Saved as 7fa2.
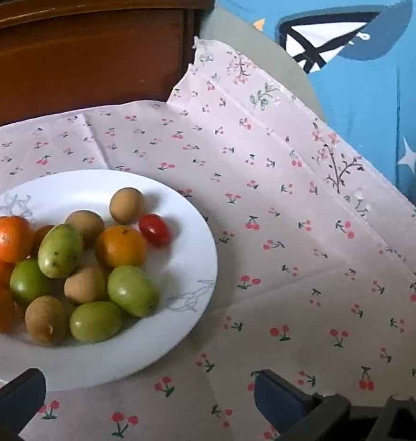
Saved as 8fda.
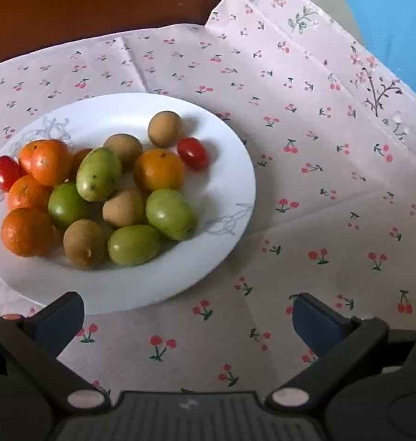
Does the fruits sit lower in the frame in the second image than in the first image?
no
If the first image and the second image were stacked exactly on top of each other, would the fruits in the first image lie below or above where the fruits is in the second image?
below
